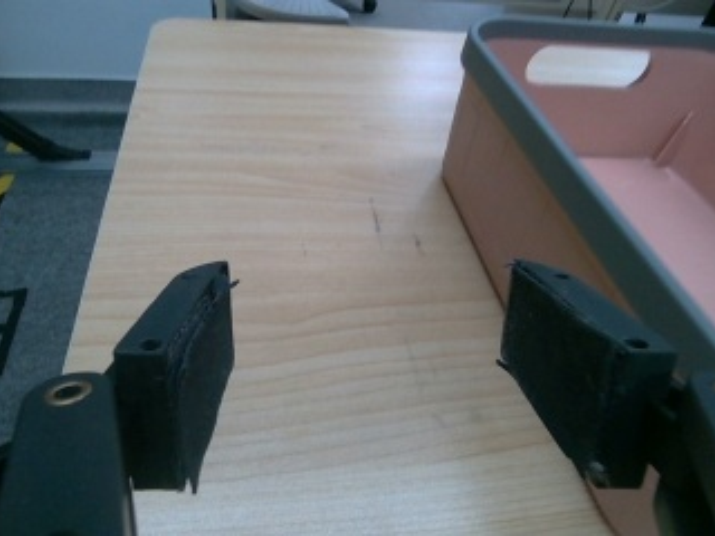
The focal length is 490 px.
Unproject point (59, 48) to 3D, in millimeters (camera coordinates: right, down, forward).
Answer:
(-780, -576, 1202)

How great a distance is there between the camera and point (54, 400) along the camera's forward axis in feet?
0.197

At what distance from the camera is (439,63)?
1.440 feet

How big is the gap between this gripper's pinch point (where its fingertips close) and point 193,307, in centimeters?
4.6

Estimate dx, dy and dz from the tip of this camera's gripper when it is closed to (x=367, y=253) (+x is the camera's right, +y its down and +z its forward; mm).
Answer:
(4, -15, 147)

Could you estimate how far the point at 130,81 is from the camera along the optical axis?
1.309 meters

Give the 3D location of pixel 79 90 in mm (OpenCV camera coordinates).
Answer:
(-771, -493, 1281)

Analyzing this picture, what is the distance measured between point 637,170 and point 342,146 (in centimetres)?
20.6

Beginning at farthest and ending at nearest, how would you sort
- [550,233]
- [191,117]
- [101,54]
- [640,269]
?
1. [101,54]
2. [191,117]
3. [550,233]
4. [640,269]

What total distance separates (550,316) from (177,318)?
2.47 inches

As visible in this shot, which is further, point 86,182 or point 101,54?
point 101,54

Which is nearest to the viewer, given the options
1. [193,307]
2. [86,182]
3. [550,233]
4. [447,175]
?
[193,307]

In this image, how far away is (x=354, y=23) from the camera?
1.916 meters

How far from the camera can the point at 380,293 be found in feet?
0.799

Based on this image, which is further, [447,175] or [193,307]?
[447,175]

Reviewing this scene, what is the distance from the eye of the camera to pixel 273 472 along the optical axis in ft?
0.577

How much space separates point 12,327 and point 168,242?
0.781m

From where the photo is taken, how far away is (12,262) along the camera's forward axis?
2.988 feet

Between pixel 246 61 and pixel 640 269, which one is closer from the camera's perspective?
pixel 640 269

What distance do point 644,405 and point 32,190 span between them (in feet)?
4.172

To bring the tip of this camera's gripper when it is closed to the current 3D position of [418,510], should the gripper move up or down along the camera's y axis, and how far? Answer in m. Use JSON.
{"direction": "down", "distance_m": 0.080}

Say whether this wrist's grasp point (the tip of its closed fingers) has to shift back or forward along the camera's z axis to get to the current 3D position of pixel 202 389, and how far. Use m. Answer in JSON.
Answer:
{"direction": "back", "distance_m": 0.037}

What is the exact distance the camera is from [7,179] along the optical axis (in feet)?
3.494

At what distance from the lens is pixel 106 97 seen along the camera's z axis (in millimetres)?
1310

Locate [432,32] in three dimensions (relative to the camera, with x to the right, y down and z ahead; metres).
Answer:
(0.074, -0.235, 0.489)

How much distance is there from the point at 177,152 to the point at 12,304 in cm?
77.3

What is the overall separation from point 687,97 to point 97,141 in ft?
4.135
